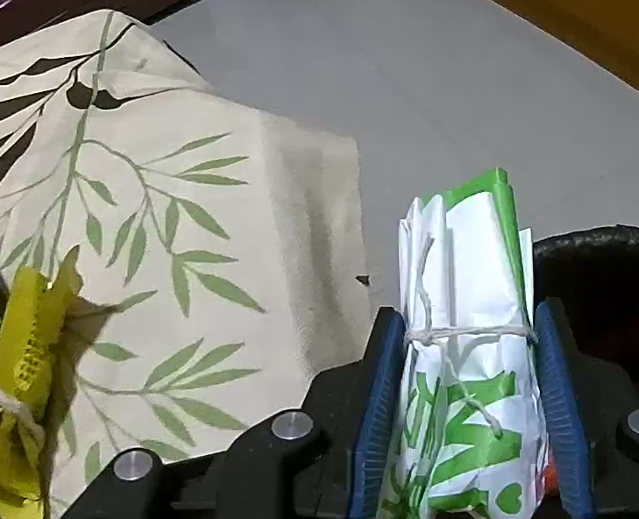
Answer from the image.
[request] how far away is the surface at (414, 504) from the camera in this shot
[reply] 9.6 cm.
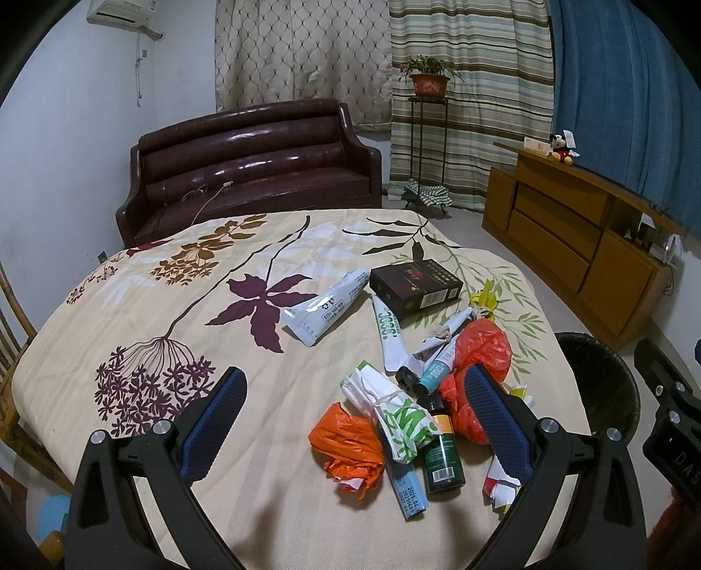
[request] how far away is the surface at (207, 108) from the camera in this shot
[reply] 180.2 cm.
